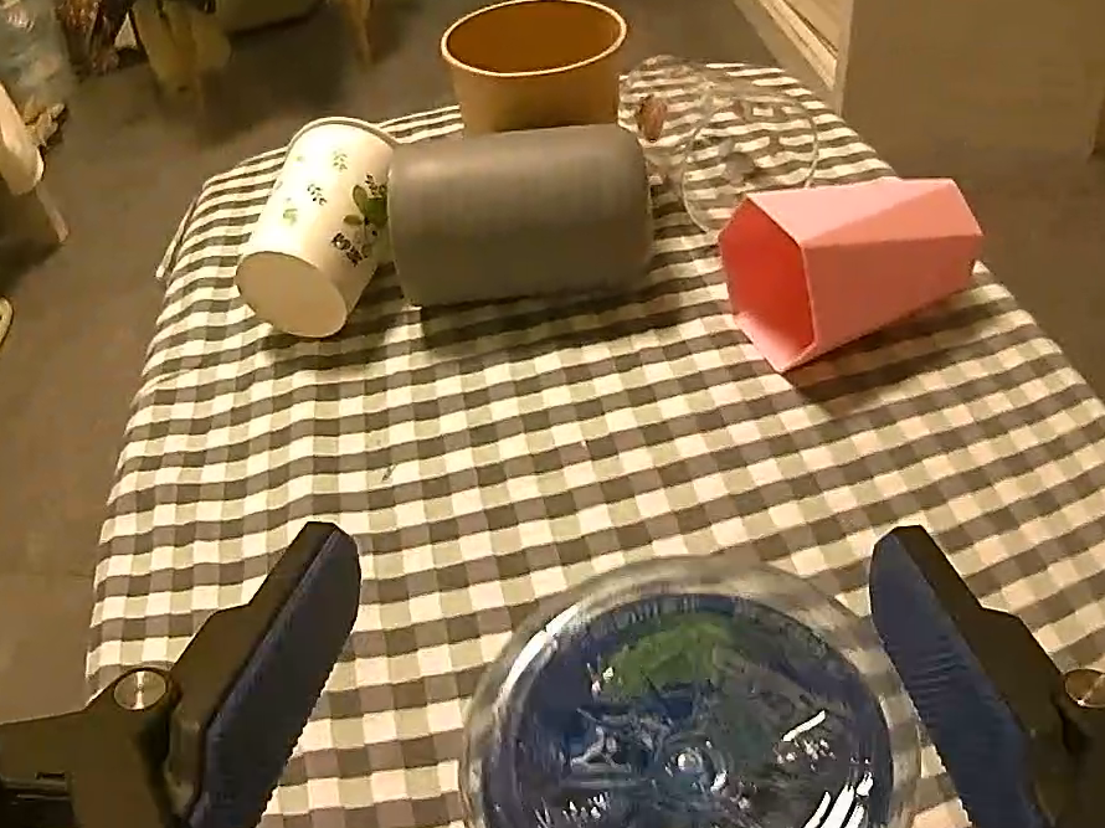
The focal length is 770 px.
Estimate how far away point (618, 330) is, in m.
0.315
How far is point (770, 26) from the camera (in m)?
1.722
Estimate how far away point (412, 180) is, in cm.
28.8
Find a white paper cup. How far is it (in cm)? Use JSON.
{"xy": [313, 251], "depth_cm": 28.7}
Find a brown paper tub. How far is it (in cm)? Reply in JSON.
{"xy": [533, 83], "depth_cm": 31.4}
